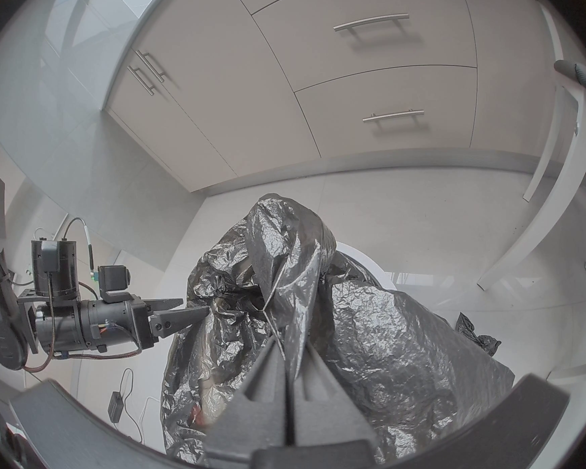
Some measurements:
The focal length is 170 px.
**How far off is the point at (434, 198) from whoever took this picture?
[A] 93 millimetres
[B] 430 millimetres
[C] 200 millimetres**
B

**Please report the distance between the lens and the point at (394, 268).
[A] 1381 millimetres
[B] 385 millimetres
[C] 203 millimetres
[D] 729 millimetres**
B

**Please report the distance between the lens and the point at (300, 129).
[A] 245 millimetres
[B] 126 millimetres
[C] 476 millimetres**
C

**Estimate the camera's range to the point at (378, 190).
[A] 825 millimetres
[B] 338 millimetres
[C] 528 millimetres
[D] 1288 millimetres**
C

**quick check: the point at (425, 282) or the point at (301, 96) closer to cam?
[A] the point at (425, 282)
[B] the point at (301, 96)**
A

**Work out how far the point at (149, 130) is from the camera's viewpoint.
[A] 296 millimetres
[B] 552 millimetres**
B

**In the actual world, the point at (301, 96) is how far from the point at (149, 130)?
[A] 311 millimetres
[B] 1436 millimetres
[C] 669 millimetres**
C

